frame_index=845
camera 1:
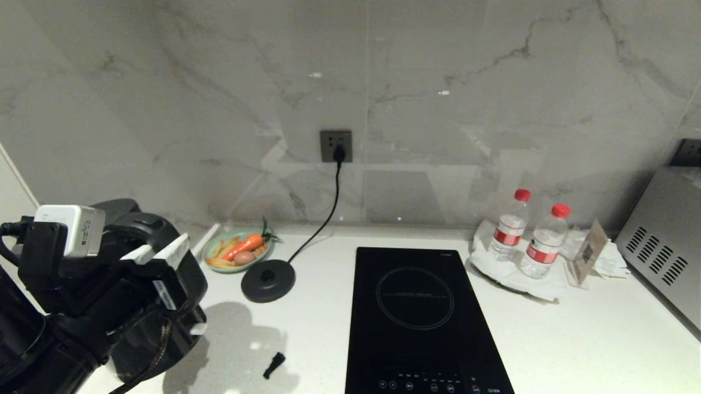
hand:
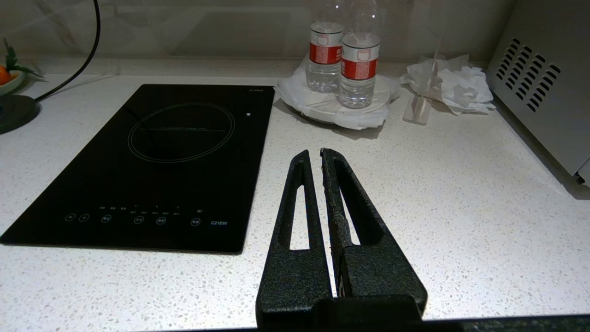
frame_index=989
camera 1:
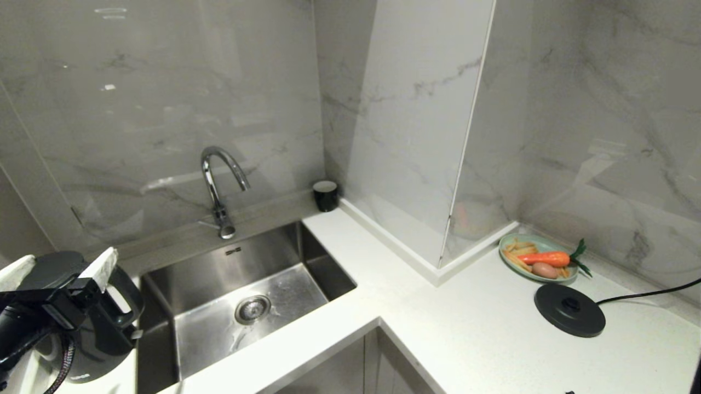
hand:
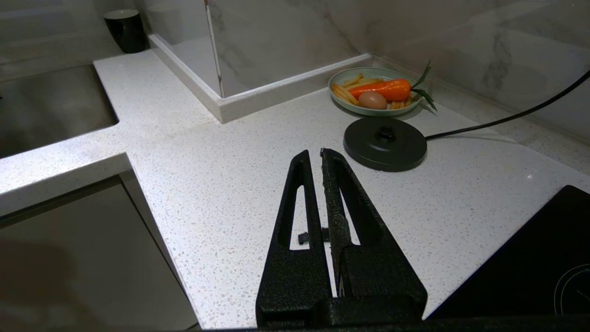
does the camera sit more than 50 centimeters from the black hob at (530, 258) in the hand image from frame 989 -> No
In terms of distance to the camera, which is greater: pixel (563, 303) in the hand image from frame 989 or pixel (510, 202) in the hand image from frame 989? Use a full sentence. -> Of the pair pixel (563, 303) in the hand image from frame 989 and pixel (510, 202) in the hand image from frame 989, the one farther out is pixel (510, 202) in the hand image from frame 989.
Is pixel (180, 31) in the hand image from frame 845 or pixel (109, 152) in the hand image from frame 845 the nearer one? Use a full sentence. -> Of pixel (109, 152) in the hand image from frame 845 and pixel (180, 31) in the hand image from frame 845, the one nearer the lens is pixel (109, 152) in the hand image from frame 845.
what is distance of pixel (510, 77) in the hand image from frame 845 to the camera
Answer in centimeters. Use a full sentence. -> The depth at pixel (510, 77) in the hand image from frame 845 is 59.0 centimeters.
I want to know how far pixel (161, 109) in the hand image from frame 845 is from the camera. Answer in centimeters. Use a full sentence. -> Measured from the camera, pixel (161, 109) in the hand image from frame 845 is 60.8 centimeters away.
